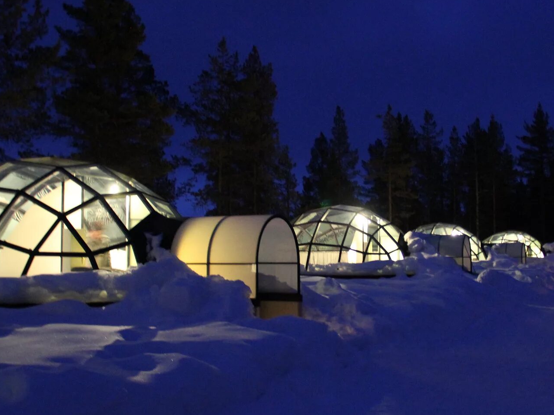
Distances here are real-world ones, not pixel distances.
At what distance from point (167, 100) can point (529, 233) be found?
165 ft

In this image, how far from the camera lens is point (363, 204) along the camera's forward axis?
5655 cm

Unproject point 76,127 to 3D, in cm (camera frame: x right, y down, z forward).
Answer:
(-867, -348, 2445)

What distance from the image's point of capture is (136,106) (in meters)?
24.6

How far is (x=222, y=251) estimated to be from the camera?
37.7 feet

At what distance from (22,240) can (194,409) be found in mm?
8462

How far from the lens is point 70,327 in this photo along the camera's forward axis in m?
6.48

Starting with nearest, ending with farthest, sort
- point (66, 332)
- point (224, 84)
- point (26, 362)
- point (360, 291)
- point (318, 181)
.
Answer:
point (26, 362) → point (66, 332) → point (360, 291) → point (224, 84) → point (318, 181)

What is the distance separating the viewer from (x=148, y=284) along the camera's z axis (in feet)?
30.2

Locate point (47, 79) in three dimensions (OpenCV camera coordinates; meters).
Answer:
(-8.45, -4.78, 21.01)

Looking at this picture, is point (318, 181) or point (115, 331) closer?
point (115, 331)

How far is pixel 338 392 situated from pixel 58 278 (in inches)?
218

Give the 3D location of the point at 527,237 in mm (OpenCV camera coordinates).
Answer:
(23750, 2814, 47458)

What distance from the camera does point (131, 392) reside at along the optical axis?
4.40 m

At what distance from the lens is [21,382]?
4.07m

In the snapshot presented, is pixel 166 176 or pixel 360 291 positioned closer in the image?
pixel 360 291

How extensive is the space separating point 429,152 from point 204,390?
66198 mm

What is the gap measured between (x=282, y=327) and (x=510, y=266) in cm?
2284

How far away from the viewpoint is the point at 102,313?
8.10 m

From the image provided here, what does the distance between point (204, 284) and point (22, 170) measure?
20.4 ft

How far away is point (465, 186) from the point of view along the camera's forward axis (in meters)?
66.3

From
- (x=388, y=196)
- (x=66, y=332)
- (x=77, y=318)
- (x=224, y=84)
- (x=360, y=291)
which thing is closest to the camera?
(x=66, y=332)

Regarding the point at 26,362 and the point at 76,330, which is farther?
the point at 76,330
